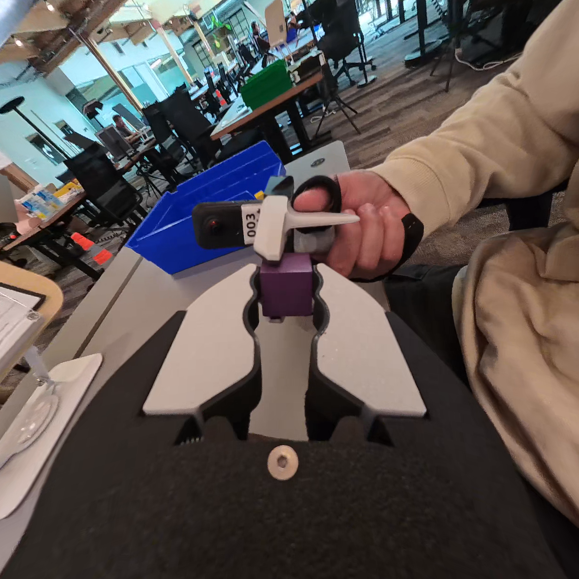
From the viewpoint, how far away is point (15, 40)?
15.387ft

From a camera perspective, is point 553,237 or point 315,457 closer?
point 315,457

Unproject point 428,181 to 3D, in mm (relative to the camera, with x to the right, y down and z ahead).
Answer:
(130, -102, 239)

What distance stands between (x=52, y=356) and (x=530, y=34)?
132.74 inches

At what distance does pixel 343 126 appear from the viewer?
265.3cm

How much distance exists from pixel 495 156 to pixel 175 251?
496mm

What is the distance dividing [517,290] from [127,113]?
18.043 feet

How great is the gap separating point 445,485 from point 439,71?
3516 millimetres

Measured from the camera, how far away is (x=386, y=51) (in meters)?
3.789

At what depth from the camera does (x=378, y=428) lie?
0.062 m

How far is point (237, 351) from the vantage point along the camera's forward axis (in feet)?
0.254

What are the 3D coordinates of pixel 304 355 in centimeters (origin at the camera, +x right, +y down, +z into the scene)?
(1.6, 7.2, 27.9)

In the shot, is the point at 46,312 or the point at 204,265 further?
the point at 204,265

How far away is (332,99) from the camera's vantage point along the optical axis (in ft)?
7.951

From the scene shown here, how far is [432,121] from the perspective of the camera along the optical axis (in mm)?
1923

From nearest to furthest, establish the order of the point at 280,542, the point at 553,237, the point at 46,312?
the point at 280,542
the point at 553,237
the point at 46,312

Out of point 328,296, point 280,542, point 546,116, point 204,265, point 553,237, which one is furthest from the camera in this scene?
point 204,265

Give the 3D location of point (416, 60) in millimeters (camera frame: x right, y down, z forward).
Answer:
(1391, -2522, 2772)

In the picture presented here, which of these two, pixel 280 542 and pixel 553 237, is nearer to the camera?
pixel 280 542

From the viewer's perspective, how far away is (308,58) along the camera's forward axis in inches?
54.22

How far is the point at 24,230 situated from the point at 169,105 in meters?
1.722

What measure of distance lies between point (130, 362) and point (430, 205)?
26.5 cm

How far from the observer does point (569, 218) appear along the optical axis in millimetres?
295
